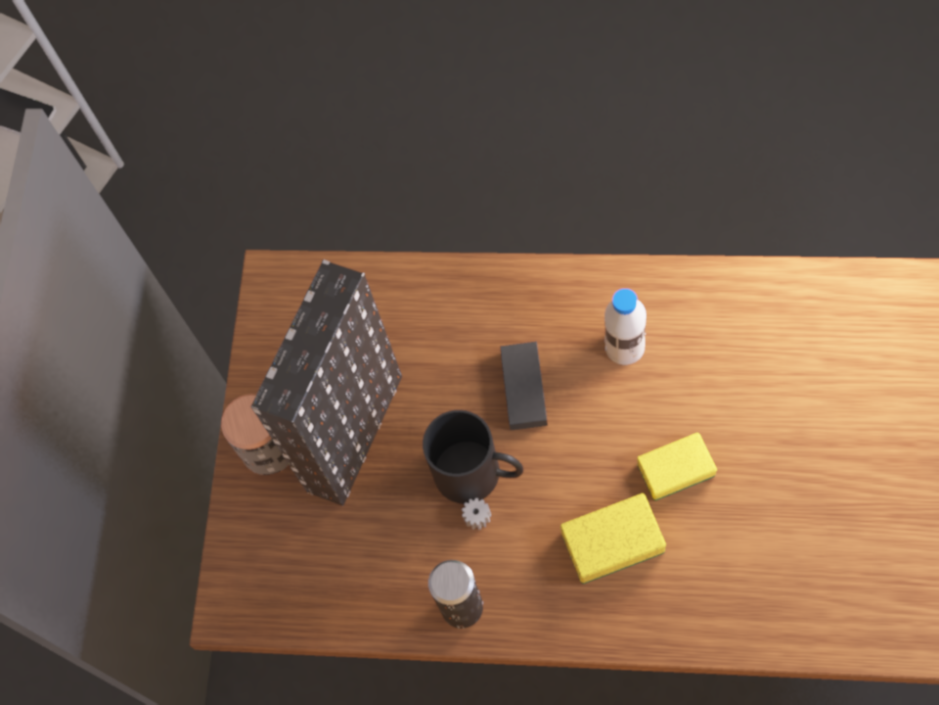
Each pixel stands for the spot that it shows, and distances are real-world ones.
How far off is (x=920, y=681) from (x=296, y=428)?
31.61 inches

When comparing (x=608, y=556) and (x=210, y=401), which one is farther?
(x=210, y=401)

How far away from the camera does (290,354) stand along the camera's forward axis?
1.592 m

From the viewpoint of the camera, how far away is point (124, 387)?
2.018m

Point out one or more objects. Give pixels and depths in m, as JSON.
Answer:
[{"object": "mug", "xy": [463, 452], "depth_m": 1.851}, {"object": "can", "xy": [251, 438], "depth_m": 1.773}]

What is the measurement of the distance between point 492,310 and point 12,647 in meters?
1.163

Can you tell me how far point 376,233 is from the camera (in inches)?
108.74

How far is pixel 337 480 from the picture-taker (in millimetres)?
1783

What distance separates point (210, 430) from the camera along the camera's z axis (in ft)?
7.982

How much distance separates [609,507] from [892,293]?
0.484 meters

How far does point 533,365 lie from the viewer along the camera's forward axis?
1.870 m

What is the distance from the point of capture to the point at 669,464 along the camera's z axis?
1.795 m

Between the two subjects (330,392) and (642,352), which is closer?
(330,392)

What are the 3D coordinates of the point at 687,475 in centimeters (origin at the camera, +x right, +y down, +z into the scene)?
(27.3, 15.4, 178.7)

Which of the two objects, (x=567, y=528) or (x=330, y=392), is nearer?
(x=330, y=392)

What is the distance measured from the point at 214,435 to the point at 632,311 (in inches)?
37.91

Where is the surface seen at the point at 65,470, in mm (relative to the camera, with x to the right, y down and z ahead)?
(-514, 150, 1812)

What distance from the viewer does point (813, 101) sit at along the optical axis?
2783mm
